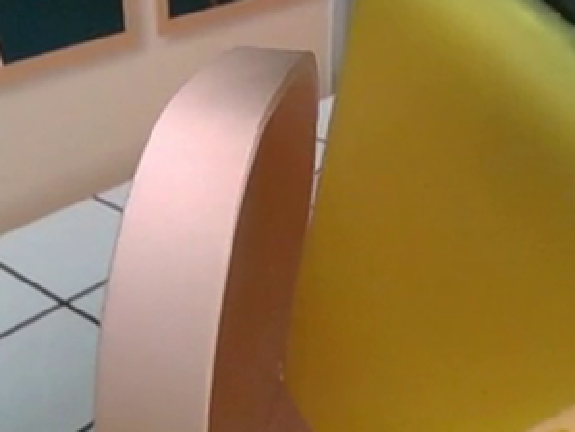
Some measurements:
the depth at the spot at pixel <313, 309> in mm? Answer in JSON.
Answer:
{"result_mm": 65}
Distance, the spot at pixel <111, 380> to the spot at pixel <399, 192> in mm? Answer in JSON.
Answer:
{"result_mm": 24}
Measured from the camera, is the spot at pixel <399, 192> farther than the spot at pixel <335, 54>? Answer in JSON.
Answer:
{"result": false}
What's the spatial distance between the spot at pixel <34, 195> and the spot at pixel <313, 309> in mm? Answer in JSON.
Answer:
{"result_mm": 636}
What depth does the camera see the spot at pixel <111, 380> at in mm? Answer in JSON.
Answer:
{"result_mm": 63}
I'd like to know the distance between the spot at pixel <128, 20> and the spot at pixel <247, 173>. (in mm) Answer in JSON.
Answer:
{"result_mm": 651}
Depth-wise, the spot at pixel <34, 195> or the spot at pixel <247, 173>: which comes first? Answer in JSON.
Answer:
{"result": "spot at pixel <247, 173>"}
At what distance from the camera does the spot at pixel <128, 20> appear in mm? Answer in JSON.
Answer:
{"result_mm": 688}
